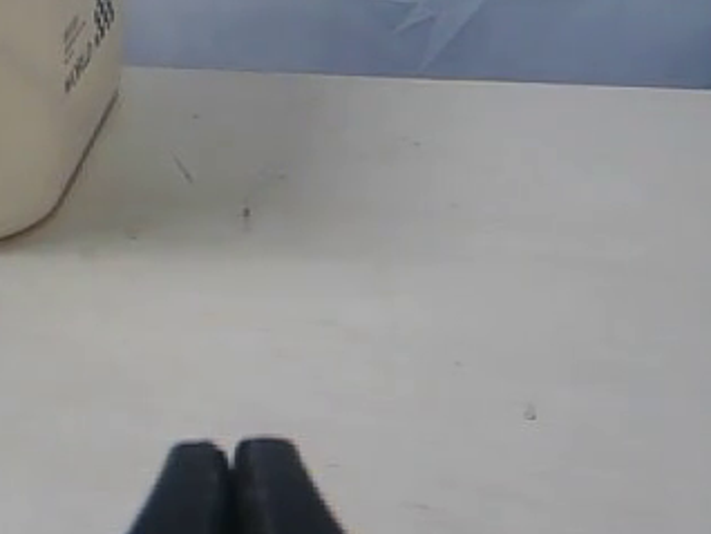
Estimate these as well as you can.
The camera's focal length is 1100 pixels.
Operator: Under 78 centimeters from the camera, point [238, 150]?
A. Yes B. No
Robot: A.
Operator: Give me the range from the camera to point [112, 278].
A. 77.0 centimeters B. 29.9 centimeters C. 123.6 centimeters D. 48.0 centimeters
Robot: D.
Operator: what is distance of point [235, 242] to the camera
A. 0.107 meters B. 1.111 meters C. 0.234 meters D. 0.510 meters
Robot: D.
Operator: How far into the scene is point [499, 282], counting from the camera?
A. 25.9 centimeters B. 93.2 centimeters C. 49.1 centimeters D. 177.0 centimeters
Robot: C.
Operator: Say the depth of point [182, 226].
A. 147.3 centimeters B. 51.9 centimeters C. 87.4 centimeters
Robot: B.
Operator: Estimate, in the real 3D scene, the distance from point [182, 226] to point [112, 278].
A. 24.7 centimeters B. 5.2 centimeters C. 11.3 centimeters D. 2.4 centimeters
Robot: B.
